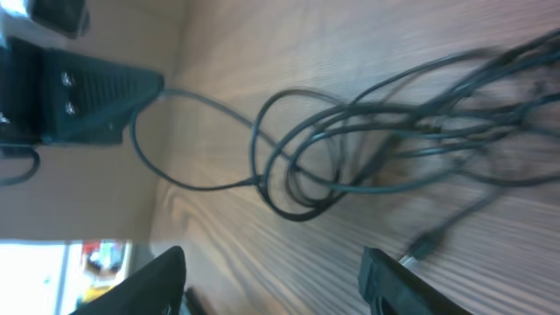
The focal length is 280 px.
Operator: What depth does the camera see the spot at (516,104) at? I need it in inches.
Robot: Roughly 6.1 inches from the viewpoint.
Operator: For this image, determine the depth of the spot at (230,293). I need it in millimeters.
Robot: Looks like 396 millimeters.
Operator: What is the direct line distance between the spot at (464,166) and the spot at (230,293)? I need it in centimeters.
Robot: Looks like 34.2 centimeters.
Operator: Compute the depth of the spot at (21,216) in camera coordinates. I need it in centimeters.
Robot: Roughly 66.2 centimeters from the viewpoint.
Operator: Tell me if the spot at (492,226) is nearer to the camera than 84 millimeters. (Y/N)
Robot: N
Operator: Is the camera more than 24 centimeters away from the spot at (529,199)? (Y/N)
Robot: N
